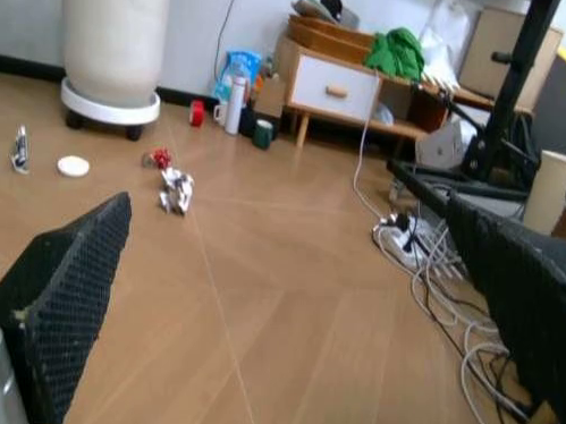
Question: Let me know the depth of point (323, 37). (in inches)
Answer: 71.1 in from the camera.

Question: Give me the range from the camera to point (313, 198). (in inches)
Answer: Depth: 59.7 in.

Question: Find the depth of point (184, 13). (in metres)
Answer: That's 1.785 m.

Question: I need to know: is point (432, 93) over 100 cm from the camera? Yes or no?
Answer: Yes

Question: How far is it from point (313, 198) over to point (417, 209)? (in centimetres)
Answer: Just about 51.3 cm.

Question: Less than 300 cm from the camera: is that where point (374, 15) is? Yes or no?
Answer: Yes

